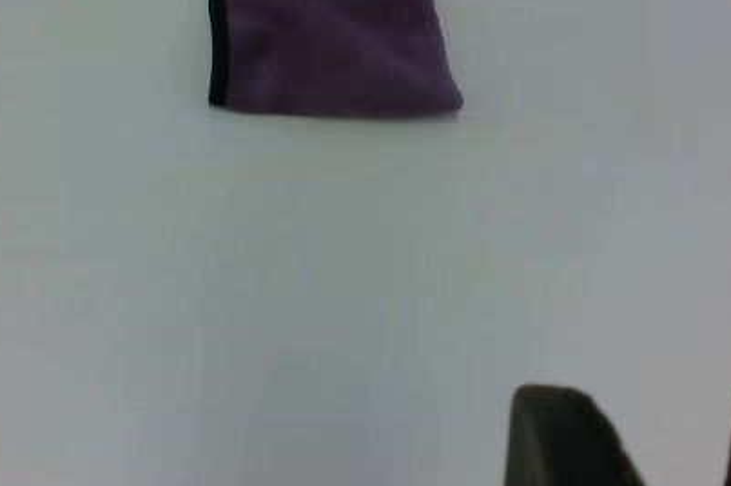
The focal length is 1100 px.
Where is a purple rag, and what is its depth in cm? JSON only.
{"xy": [334, 24], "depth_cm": 57.5}
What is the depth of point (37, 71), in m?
0.570
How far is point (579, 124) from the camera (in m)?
0.570
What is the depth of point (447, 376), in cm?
50.1
